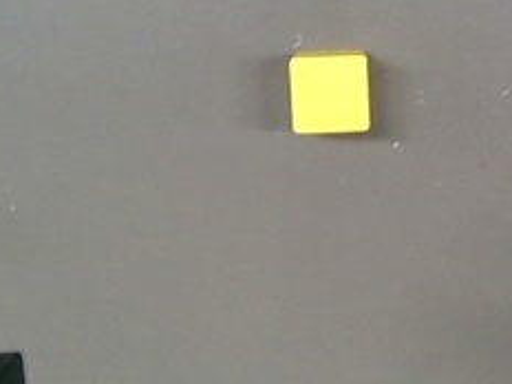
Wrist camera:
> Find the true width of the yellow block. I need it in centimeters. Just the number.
5.0
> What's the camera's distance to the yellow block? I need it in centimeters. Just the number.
55.6
